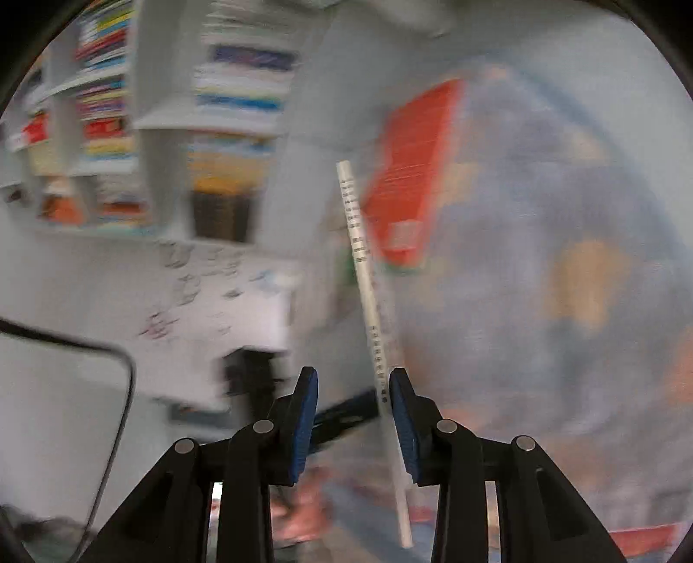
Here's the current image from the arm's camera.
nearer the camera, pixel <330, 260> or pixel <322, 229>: Pixel <330, 260>
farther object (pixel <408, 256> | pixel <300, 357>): Pixel <300, 357>
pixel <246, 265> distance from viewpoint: 203 cm
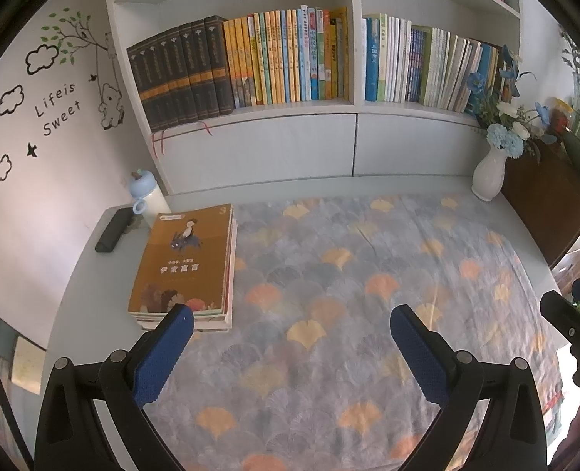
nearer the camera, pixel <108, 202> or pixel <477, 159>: Pixel <477, 159>
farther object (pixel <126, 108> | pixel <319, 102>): Pixel <126, 108>
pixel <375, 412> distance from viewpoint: 23 cm
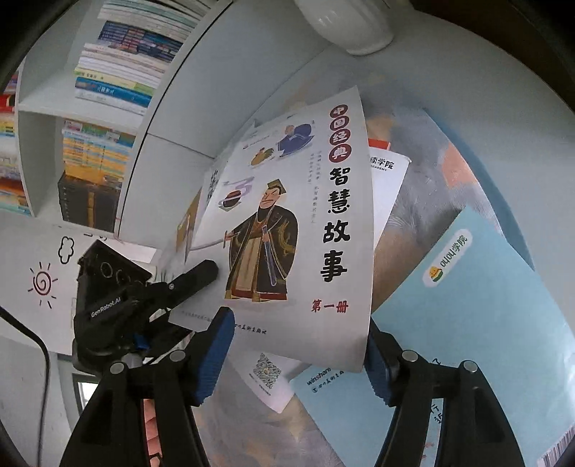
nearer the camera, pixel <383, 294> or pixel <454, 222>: Pixel <454, 222>
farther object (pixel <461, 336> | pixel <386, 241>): Pixel <386, 241>
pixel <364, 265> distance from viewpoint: 13 cm
